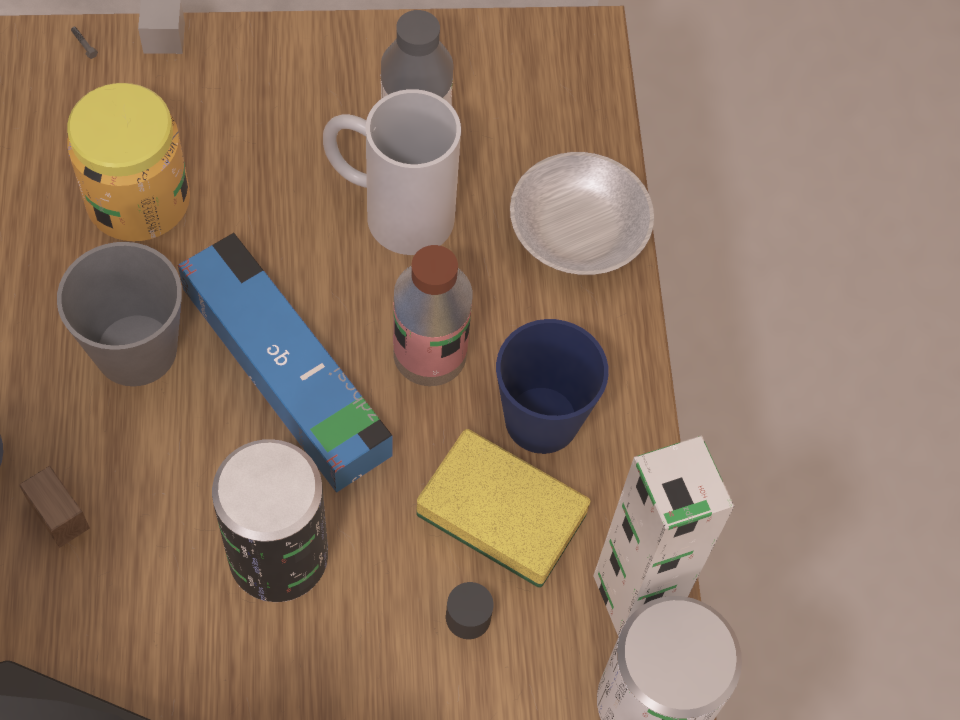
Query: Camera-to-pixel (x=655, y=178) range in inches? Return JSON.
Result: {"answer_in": 83.3}
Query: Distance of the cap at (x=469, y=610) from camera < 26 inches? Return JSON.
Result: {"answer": false}
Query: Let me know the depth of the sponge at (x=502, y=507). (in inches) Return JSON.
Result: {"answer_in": 42.2}
